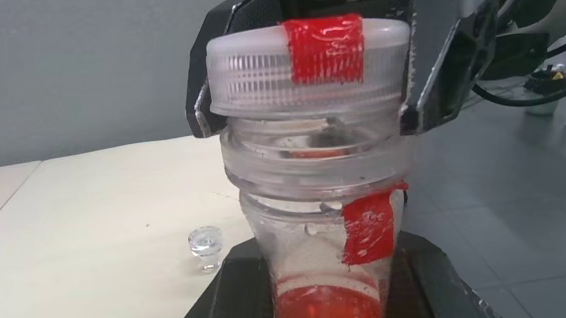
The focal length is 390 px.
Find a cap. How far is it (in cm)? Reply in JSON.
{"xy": [257, 79], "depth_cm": 6.1}
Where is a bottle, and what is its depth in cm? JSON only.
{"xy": [316, 155], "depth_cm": 6.4}
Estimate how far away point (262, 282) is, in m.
0.070
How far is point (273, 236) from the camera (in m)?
0.072
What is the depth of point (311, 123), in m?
0.062
